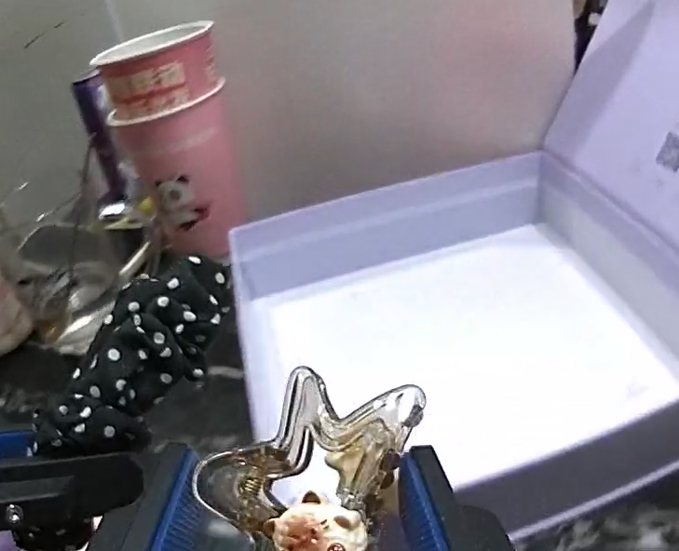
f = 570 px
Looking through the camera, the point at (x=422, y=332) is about 0.33 m away.
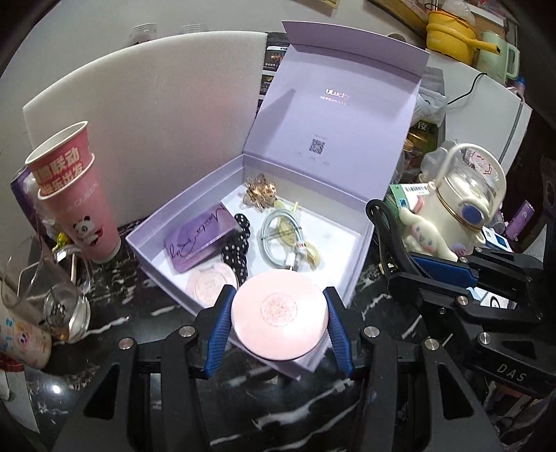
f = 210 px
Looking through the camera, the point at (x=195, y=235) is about 0.24 m away.
